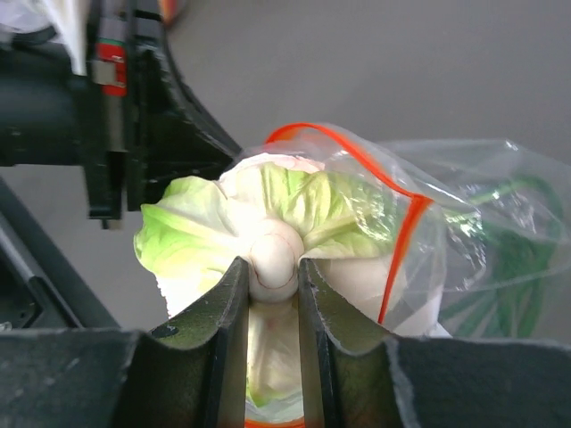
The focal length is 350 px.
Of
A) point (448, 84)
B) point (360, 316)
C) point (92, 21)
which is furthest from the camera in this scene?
point (448, 84)

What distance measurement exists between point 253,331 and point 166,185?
102mm

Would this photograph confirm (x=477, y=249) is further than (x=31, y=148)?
Yes

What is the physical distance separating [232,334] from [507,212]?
26.8 cm

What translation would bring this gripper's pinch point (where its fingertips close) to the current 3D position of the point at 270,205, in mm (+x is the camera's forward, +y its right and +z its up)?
(3, -3, 25)

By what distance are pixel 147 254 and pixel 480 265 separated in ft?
0.771

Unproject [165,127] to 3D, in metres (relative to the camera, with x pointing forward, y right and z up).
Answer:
(0.176, -0.061, 0.045)

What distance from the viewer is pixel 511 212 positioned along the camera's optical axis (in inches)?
10.73

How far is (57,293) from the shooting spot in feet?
1.225

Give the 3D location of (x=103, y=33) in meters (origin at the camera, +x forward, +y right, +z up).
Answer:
(0.128, -0.067, 0.068)

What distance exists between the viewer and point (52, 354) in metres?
0.032

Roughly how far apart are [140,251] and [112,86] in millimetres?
71

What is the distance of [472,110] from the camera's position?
12.39 inches

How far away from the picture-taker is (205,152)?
0.197 metres

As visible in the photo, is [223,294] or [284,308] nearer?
[223,294]

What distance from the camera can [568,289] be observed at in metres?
0.245

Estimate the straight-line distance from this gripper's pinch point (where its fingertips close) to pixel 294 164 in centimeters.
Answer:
4.8

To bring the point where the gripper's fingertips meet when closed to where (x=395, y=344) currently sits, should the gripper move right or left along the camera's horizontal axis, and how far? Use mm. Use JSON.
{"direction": "right", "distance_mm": 16}

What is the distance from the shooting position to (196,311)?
0.087 meters

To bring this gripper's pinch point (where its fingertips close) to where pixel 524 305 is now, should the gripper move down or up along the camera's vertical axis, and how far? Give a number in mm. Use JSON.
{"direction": "down", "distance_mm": 44}

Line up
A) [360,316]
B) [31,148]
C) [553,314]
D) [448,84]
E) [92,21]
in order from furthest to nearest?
1. [448,84]
2. [553,314]
3. [31,148]
4. [92,21]
5. [360,316]

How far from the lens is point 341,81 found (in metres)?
0.367

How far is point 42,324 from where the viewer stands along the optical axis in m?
0.356

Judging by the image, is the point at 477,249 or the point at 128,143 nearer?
the point at 128,143

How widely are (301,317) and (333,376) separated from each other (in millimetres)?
64

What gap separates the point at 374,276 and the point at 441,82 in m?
0.266

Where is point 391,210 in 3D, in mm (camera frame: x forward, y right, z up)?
(156, 47, 3)
